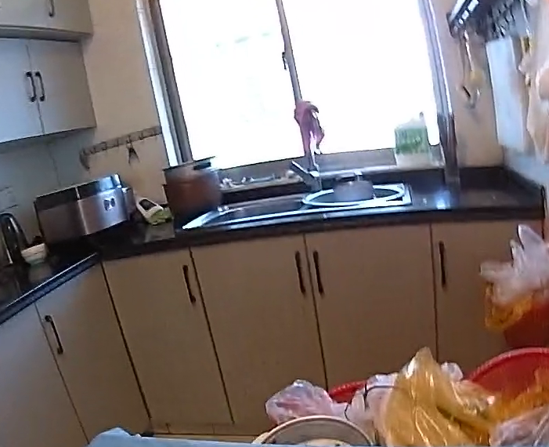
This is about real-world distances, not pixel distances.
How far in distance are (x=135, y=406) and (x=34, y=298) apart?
2.126 feet

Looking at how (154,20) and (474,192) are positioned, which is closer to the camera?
(474,192)

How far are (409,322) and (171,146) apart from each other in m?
1.259

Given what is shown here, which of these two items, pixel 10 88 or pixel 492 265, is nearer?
pixel 492 265

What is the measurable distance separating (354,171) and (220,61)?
0.751m

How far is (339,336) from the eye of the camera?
1.453 metres

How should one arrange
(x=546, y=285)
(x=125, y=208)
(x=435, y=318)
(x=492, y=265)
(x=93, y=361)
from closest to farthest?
(x=546, y=285) < (x=492, y=265) < (x=435, y=318) < (x=93, y=361) < (x=125, y=208)

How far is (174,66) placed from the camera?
2.069m

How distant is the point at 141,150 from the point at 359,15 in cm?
108.1

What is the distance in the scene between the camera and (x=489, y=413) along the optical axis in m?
0.733

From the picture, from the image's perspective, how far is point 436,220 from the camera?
1300 mm

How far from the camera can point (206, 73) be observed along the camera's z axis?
2.047m

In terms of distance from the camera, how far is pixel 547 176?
1.154m

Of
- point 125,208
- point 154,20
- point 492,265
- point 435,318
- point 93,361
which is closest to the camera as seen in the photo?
point 492,265

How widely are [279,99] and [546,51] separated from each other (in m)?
1.304

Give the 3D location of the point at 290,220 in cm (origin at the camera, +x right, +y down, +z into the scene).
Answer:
(4.8, -0.9, 143.0)

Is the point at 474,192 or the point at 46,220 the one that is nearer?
the point at 474,192

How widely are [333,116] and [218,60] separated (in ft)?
1.803

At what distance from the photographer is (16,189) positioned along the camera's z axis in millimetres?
1924

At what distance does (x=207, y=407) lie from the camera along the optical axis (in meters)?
1.655

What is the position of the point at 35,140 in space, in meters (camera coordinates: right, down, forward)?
(-0.977, -0.401, 1.836)

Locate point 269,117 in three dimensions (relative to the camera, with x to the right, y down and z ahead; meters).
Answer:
(-0.018, -0.456, 2.019)

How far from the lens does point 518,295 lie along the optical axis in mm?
1050
